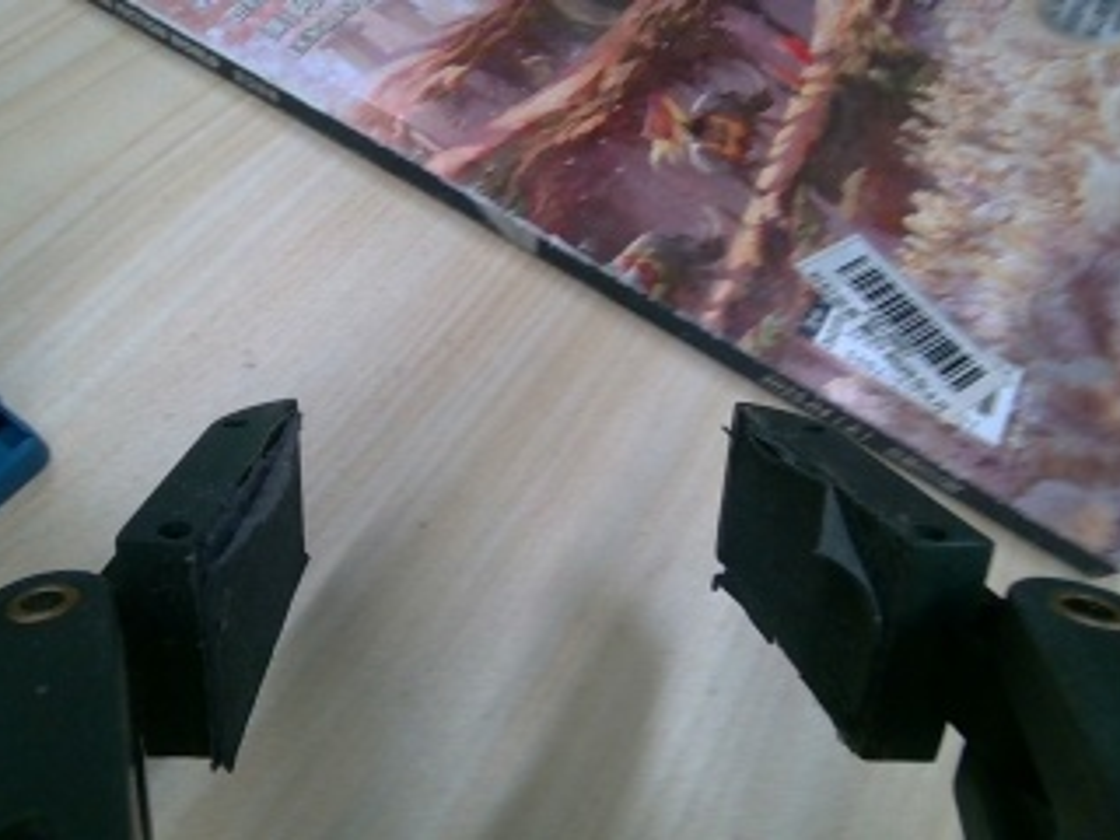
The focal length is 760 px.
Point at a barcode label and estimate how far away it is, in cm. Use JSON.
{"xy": [880, 327], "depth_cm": 14.7}
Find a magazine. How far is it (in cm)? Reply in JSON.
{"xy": [866, 183], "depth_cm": 16.5}
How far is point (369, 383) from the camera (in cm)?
13.4
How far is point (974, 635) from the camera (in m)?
0.066
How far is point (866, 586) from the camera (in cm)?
7.0
